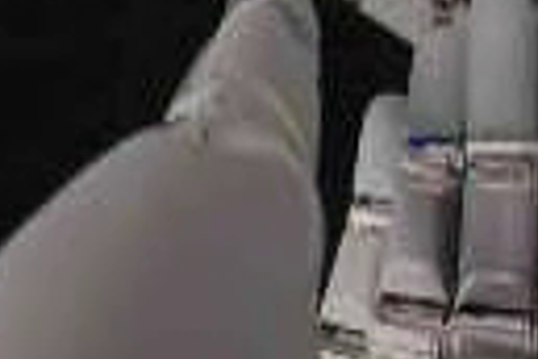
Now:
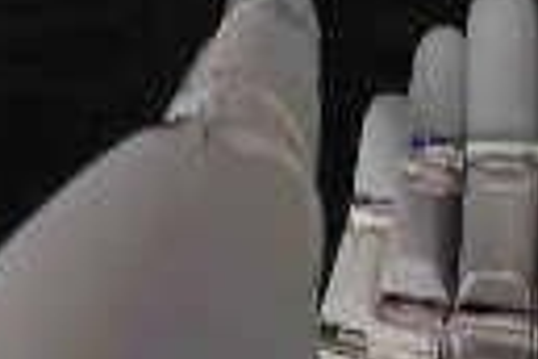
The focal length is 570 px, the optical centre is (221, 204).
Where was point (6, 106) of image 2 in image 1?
out of view
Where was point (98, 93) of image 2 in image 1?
[85, 49]
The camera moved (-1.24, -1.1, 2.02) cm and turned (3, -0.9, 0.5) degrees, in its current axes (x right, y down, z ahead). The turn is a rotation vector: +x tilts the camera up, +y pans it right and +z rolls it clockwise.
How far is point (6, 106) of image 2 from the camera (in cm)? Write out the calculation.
Match in image 1: out of view, so can't triangulate
Depth by eye: about 88.1 cm
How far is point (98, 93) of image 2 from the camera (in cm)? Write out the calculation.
Match in image 1: (85, 49)
Lens distortion: too large to triangulate
Depth by eye: about 85.4 cm
